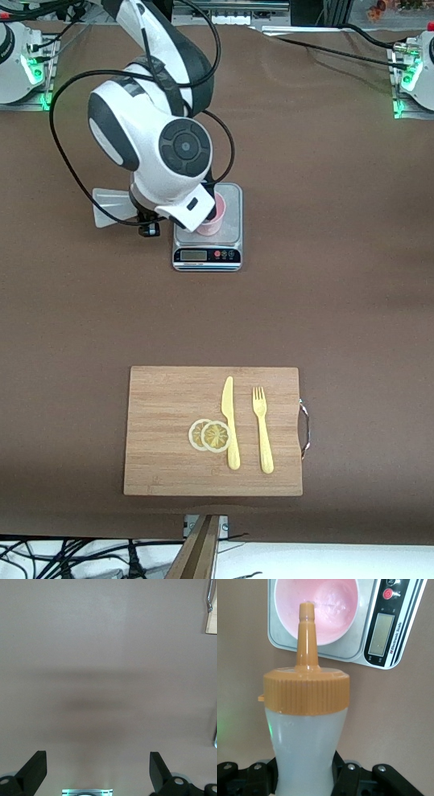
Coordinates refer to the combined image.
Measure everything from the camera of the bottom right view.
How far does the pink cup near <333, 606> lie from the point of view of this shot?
0.227 metres

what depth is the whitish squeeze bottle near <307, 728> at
0.092 metres

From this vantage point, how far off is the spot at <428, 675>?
0.256 metres

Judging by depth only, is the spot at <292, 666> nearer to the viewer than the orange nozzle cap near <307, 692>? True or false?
false

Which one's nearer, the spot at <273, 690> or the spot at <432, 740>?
the spot at <273, 690>

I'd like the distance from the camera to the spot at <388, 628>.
0.231 metres

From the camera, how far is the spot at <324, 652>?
0.252 metres

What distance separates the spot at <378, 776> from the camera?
0.102 metres

